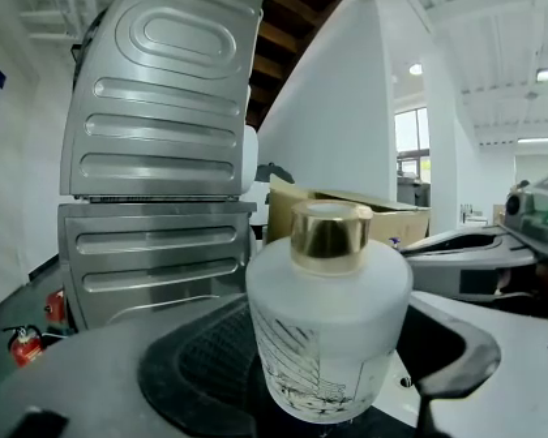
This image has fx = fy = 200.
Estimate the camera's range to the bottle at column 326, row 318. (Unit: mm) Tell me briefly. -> The depth is 67 mm.
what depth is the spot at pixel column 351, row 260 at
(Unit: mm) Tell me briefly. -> The spot at pixel column 351, row 260 sits about 75 mm away.
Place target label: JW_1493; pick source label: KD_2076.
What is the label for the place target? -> The place target label is JW_1493.
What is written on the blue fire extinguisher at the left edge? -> The fire extinguisher at the left edge is red, not blue, and I can't make out any writing on it.
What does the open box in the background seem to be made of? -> It seems to be made of cardboard.
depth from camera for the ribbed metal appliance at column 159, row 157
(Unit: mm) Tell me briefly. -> The camera is 458 mm from the ribbed metal appliance at column 159, row 157.
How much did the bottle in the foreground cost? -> The photo doesn't show what the bottle cost, so I can't tell.
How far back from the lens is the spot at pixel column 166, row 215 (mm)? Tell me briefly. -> I'd estimate 486 mm.
